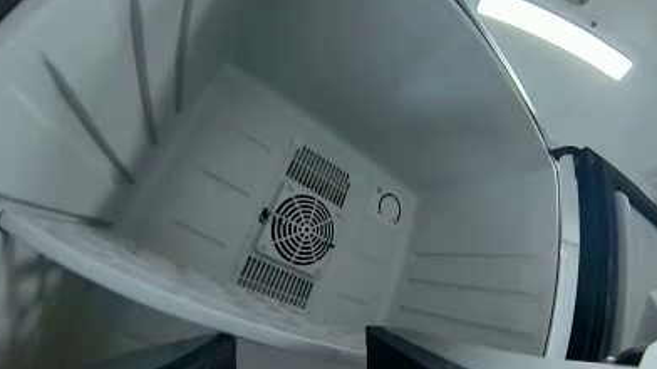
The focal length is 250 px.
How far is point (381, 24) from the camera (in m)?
0.172
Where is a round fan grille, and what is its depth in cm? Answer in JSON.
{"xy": [302, 225], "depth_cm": 27.7}
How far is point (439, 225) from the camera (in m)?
0.322
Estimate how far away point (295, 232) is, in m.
0.273
